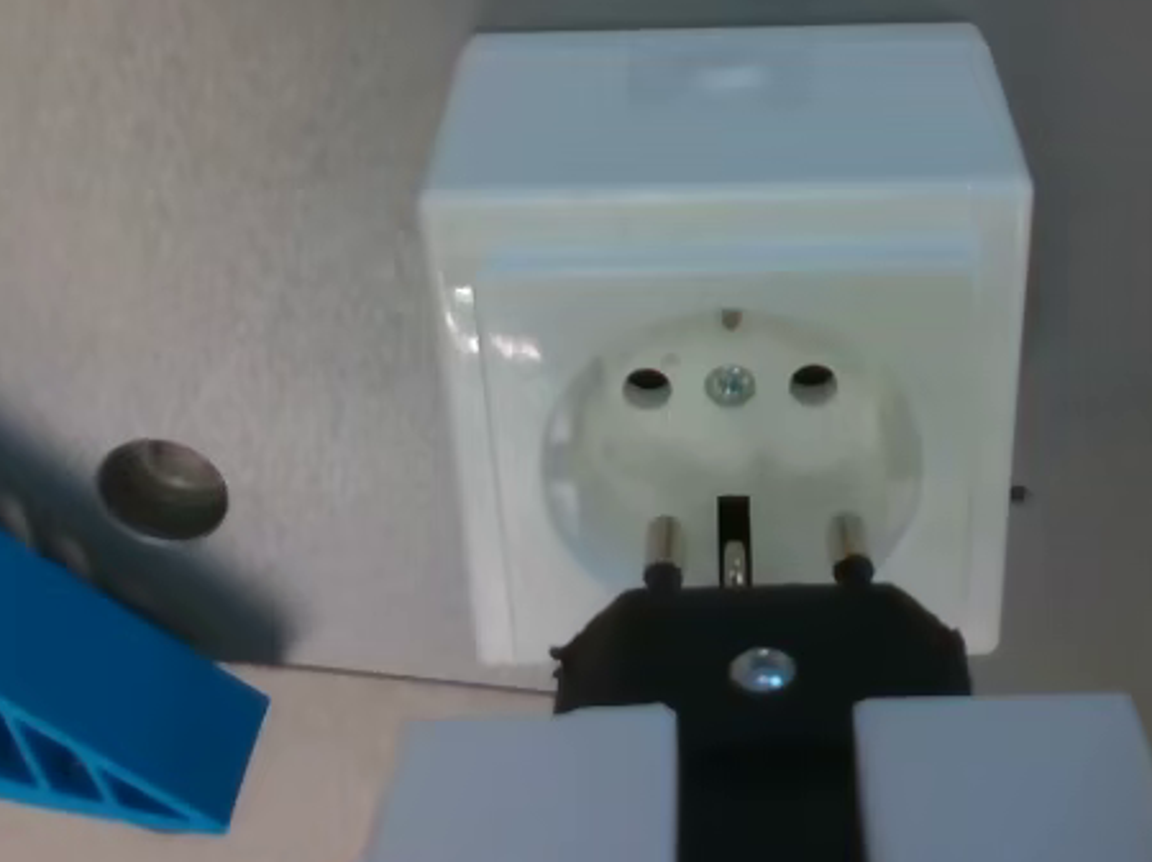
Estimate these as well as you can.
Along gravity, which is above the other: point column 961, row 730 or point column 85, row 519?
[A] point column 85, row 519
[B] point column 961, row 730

B

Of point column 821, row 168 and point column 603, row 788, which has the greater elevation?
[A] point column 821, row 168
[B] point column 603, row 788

B

